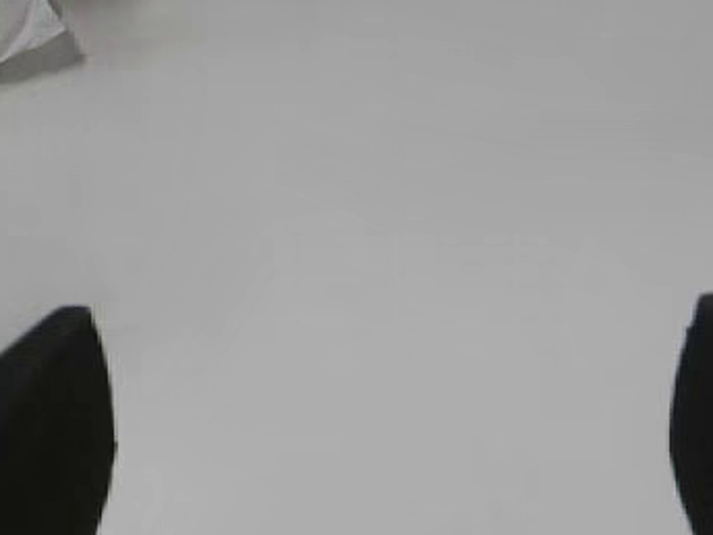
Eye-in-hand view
* **point (59,152) depth:** 42.7 cm
* **point (374,139) depth:** 42.6 cm
* **point (606,202) depth:** 40.7 cm
* **point (438,237) depth:** 39.9 cm
* **point (284,436) depth:** 35.8 cm
* **point (206,386) depth:** 36.9 cm
* **Euclidean distance point (606,202) to point (79,401):** 32.4 cm
* **viewer distance to point (79,401):** 11.2 cm
